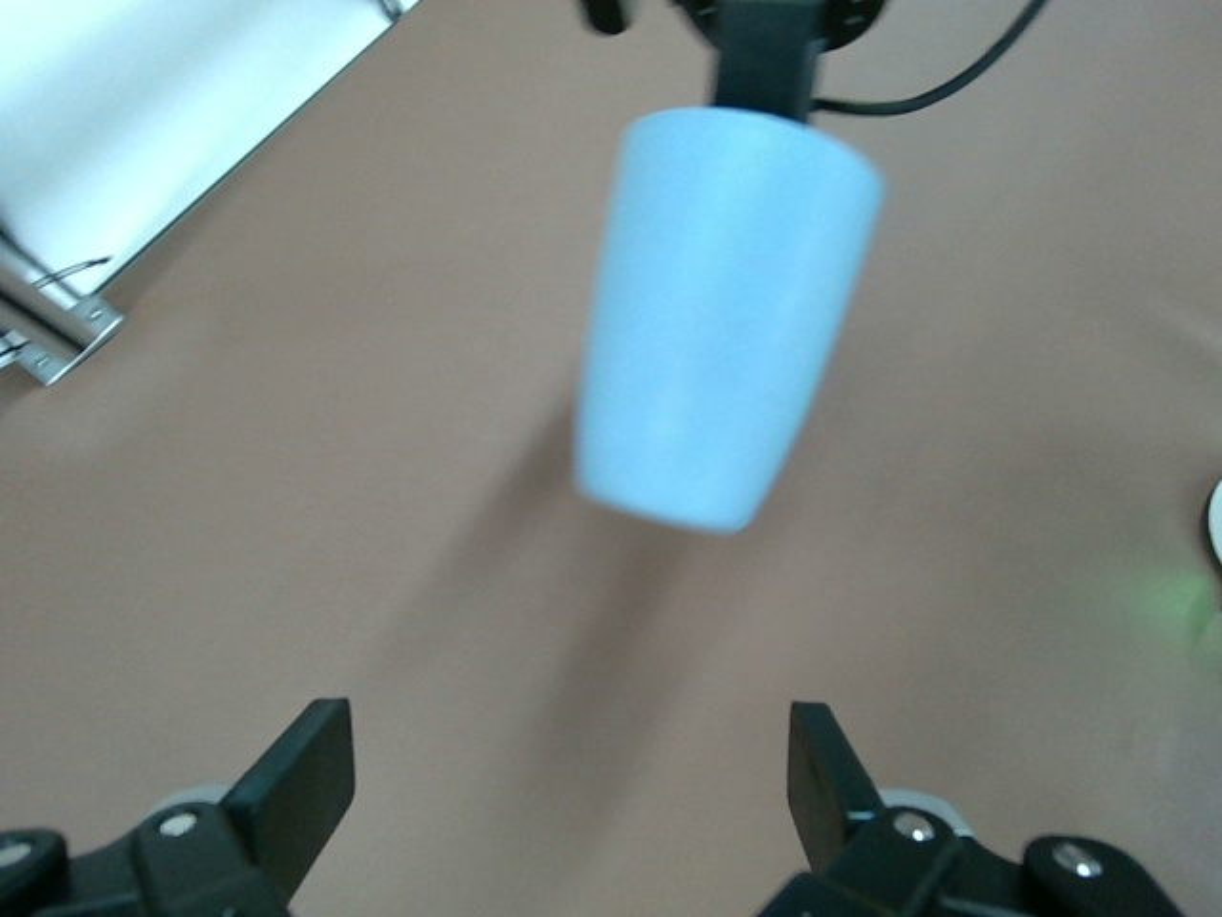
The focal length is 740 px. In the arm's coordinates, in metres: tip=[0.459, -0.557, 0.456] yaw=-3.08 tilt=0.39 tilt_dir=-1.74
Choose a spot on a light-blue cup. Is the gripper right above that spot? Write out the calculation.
Light-blue cup: at (739, 220)
Going straight down, the gripper lands at: (557, 704)
Offset right in the picture ≈ 0.058 m
Offset up in the picture ≈ 0.163 m
Picture right, in the arm's axes = (cos(yaw), sin(yaw)) = (cos(-3.08), sin(-3.08)) = (-0.998, -0.062)
Picture up, in the arm's axes = (-sin(yaw), cos(yaw)) = (0.062, -0.998)
Move = offset right * picture right + offset up * picture up = 0.058 * (-0.998, -0.062) + 0.163 * (0.062, -0.998) = (-0.048, -0.166) m
New position = tip + move = (0.459, -0.557) + (-0.048, -0.166) = (0.411, -0.723) m
Distance to move = sqrt((-0.048)^2 + (-0.166)^2) = 0.173 m
Lined up (within 0.02 m)? 0.173 >= 0.02, so no
